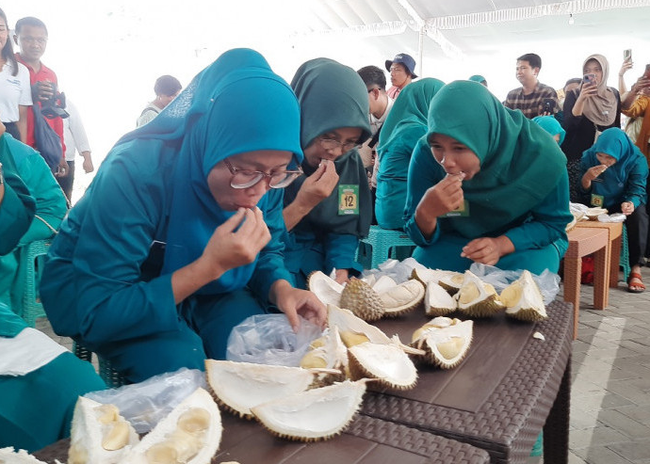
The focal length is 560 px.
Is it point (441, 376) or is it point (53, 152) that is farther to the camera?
point (53, 152)

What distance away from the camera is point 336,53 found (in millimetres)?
9619

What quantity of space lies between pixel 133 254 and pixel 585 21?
24.1ft

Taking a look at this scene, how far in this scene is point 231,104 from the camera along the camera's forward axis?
126cm

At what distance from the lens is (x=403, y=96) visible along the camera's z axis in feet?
10.4

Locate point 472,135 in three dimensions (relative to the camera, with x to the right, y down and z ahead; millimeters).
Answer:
(518, -341, 1964)

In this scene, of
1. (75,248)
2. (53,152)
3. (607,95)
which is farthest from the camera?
(607,95)

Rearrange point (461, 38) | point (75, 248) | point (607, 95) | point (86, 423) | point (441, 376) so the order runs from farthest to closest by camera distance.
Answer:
1. point (461, 38)
2. point (607, 95)
3. point (75, 248)
4. point (441, 376)
5. point (86, 423)

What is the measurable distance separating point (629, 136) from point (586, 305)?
213 centimetres

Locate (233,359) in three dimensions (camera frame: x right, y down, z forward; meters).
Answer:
(-0.18, 0.26, 1.12)

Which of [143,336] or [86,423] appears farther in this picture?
[143,336]

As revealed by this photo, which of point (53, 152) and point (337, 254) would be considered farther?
point (53, 152)

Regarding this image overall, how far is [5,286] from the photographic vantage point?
6.59ft

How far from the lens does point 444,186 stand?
1.91 m

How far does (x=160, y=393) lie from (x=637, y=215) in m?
4.63

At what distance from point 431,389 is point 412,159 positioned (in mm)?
1498

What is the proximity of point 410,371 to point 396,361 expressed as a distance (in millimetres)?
29

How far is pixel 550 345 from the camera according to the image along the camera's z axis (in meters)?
1.20

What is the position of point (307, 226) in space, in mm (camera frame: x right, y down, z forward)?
(-70, -23, 2240)

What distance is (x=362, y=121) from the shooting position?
6.59ft

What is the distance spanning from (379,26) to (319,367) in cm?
849

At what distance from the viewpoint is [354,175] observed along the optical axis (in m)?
2.28

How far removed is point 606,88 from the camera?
5.06 m
